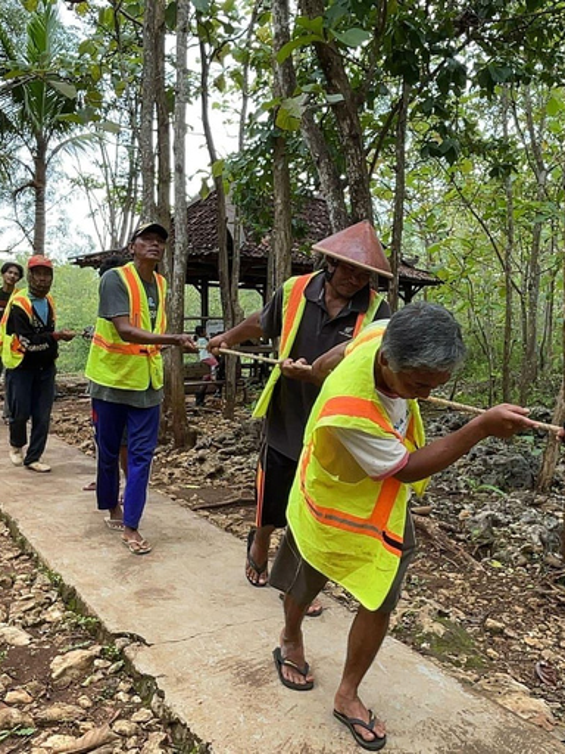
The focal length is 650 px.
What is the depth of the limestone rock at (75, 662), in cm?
251.4
